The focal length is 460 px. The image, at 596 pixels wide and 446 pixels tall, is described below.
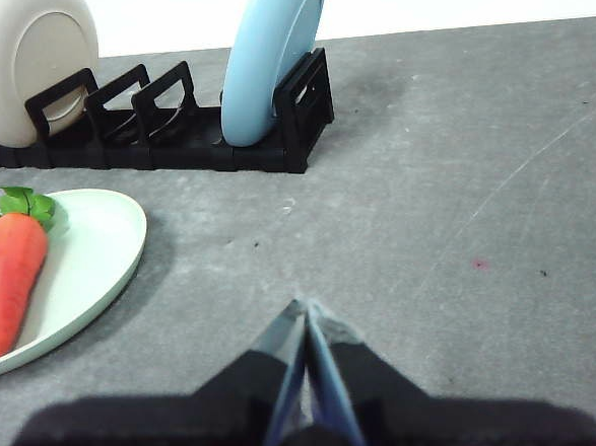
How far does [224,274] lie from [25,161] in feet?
1.139

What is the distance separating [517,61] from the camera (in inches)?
21.45

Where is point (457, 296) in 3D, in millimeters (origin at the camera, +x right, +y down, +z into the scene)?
(96, 44, 275)

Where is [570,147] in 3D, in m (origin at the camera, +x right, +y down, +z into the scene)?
(0.227, -0.063, 0.378)

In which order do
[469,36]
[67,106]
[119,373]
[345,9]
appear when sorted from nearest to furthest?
[119,373] → [67,106] → [469,36] → [345,9]

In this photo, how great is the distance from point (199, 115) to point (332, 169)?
0.212m

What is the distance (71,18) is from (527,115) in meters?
0.485

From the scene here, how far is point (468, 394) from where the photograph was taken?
22.5 cm

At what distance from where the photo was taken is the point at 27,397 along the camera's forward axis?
0.271 metres

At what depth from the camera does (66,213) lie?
1.346ft

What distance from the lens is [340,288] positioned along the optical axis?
11.71 inches

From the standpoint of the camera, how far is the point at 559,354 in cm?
23.3

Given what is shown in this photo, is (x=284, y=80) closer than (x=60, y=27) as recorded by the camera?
Yes

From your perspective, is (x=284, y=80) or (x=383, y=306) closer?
(x=383, y=306)

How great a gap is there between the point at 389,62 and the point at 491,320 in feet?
1.487

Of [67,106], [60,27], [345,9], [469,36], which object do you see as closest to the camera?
[60,27]

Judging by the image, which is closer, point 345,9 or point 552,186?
point 552,186

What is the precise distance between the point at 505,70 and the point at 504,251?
322 mm

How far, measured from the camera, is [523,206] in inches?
13.00

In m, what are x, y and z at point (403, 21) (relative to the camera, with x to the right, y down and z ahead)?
(0.163, -0.312, 0.705)

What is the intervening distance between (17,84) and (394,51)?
0.471m

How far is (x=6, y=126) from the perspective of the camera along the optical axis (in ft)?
1.576

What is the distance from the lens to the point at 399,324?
26.6cm
